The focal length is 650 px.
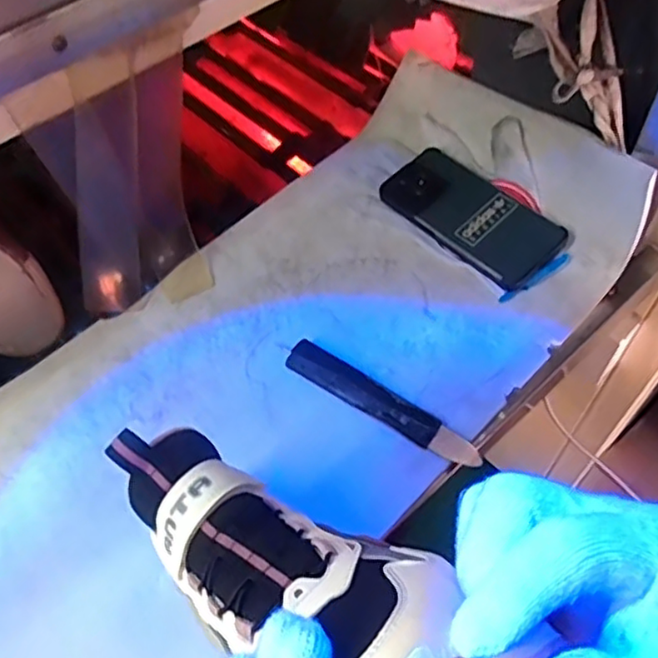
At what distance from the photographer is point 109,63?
1.419 feet

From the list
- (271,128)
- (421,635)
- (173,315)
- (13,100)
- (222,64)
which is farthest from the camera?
(222,64)

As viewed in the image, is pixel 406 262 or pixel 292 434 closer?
pixel 292 434

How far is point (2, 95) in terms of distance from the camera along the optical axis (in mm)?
402

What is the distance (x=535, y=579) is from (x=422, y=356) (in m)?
0.32

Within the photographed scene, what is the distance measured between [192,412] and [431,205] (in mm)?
285

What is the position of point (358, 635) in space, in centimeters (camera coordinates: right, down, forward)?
(1.1, 11.2, 23.7)

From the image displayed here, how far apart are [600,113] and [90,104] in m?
0.37

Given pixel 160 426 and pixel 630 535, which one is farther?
pixel 160 426

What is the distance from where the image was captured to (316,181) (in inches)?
25.29

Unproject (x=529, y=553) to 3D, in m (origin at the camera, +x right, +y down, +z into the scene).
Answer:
(0.069, 0.077, 0.224)

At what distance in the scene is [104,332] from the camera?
0.56 metres

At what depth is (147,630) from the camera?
431 millimetres

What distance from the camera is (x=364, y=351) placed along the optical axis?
1.778ft

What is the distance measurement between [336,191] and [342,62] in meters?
0.26

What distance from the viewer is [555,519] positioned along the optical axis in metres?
0.24

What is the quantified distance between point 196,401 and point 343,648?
312 millimetres

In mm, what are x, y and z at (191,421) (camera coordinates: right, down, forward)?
(-108, 72, 512)

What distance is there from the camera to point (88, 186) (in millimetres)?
481

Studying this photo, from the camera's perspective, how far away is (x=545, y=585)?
0.22 metres

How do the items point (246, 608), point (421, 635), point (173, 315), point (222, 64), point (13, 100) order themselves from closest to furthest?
point (421, 635), point (246, 608), point (13, 100), point (173, 315), point (222, 64)

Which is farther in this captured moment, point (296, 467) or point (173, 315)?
point (173, 315)

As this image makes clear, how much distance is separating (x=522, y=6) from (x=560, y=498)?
0.31 m
